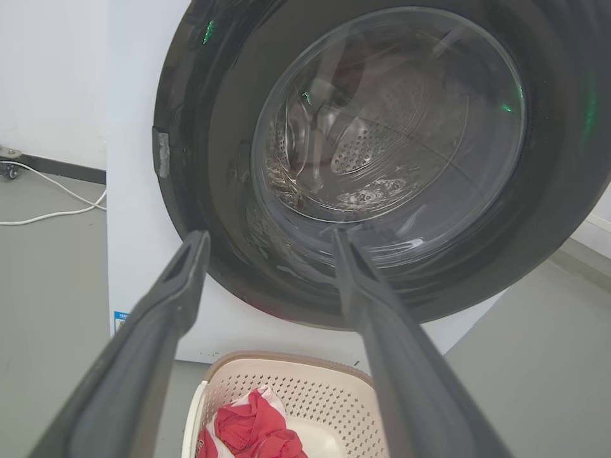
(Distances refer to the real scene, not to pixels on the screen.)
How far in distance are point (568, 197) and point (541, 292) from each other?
111.2cm

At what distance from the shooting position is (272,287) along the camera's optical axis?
436mm

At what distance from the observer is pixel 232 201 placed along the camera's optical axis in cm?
36.6

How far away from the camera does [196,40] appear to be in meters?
0.261

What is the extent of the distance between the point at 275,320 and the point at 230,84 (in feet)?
1.239

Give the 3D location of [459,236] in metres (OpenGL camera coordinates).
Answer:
(0.206, -0.009, -0.435)

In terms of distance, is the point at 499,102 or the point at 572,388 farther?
the point at 572,388

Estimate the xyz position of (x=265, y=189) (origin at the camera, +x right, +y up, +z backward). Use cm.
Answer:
(-5.1, 5.0, -39.5)

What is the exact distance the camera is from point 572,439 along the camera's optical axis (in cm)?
74.7

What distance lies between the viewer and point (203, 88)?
28.7cm

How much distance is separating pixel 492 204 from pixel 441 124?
0.392ft

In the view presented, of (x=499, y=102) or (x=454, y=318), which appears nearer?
(x=499, y=102)

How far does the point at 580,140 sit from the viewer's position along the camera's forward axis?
1.112 feet

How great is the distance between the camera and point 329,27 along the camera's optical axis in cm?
29.0

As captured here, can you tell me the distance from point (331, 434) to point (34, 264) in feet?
2.478

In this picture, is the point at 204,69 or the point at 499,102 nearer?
the point at 204,69

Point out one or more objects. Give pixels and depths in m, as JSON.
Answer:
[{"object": "basket", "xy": [310, 395], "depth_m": 0.564}]

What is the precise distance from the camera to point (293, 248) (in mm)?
429
